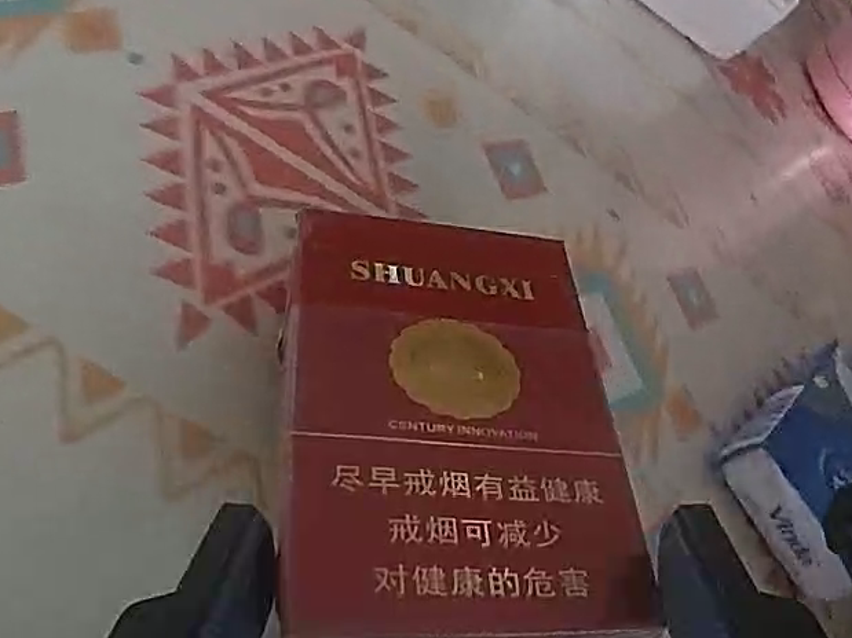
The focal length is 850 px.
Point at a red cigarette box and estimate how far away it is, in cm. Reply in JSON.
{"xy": [461, 527], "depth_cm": 12.0}
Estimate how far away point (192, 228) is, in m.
0.172
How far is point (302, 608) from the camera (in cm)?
10.5
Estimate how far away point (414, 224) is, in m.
0.164
